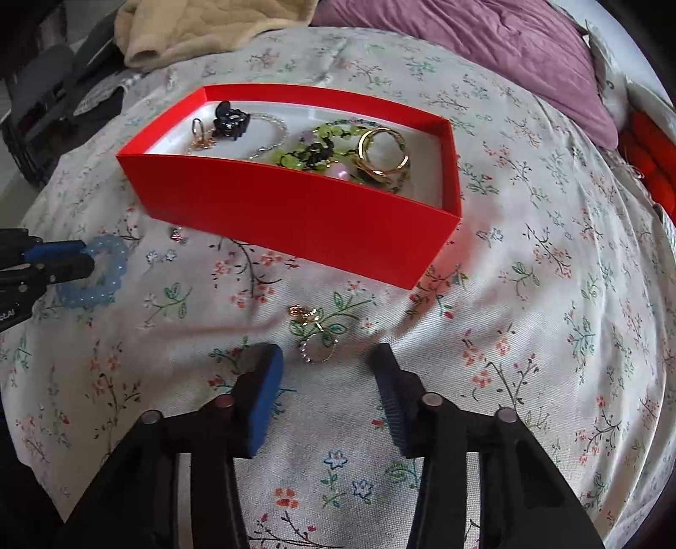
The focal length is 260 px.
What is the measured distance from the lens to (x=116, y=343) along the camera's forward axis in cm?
10.8

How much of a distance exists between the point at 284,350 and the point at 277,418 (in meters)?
0.032

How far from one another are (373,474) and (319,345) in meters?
0.065

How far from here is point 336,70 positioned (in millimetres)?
244

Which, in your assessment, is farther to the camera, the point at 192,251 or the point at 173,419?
the point at 192,251

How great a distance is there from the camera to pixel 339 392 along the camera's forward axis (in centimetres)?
10.8

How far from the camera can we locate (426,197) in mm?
111

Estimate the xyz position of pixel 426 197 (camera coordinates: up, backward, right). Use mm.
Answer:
(42, -111, 44)

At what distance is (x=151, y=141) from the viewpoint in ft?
0.381

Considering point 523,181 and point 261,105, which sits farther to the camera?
point 523,181

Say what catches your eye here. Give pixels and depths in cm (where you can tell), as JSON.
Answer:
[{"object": "red box", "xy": [295, 210], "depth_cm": 10.7}, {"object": "beige blanket", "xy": [203, 30]}, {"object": "blue bead bracelet", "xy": [110, 246]}, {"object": "sparkly hoop", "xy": [319, 350]}, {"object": "purple pillow", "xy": [485, 50]}]

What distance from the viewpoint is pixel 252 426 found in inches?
2.70

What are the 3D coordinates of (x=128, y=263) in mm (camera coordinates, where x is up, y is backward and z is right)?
(15, -131, -131)

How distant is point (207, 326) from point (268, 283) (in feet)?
0.125

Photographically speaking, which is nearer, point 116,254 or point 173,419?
point 173,419

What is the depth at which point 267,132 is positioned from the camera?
0.446 ft

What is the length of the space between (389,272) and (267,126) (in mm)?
118

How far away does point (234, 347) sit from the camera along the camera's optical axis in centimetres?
11.4
